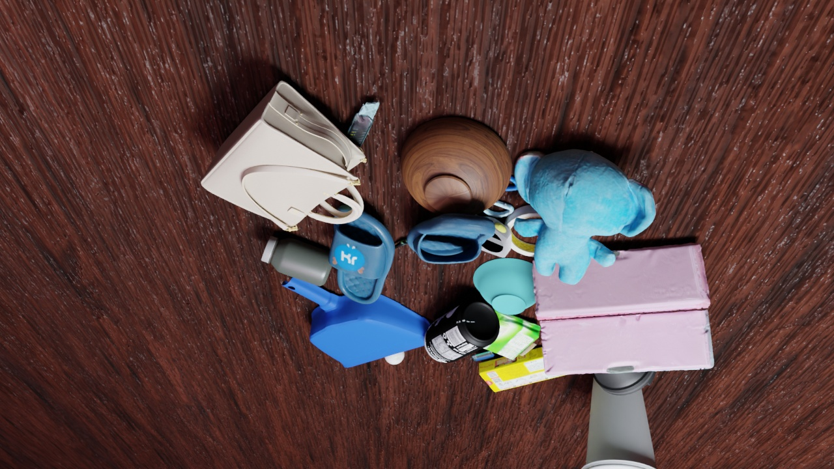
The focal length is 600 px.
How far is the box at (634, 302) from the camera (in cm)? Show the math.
Opposite edges: (535, 305), (709, 305)
Physical size ~ 24.4 cm
Apparent size = 709 - 535 = 174 px
Depth = focal length * physical size / apparent size = 600 * 24.4 / 174 = 84.1 cm
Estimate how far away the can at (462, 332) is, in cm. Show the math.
Opposite edges: (425, 349), (496, 313)
Physical size ~ 13.6 cm
Apparent size = sqrt((496 - 425)**2 + (349 - 313)**2) = 80 px
Depth = focal length * physical size / apparent size = 600 * 13.6 / 80 = 102.0 cm
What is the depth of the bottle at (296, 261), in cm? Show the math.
Opposite edges: (264, 248), (330, 270)
Physical size ~ 11.3 cm
Apparent size = sqrt((330 - 264)**2 + (270 - 248)**2) = 70 px
Depth = focal length * physical size / apparent size = 600 * 11.3 / 70 = 96.9 cm
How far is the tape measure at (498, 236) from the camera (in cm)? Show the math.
Opposite edges: (497, 219), (497, 256)
Physical size ~ 5.5 cm
Apparent size = 256 - 219 = 37 px
Depth = focal length * physical size / apparent size = 600 * 5.5 / 37 = 89.2 cm
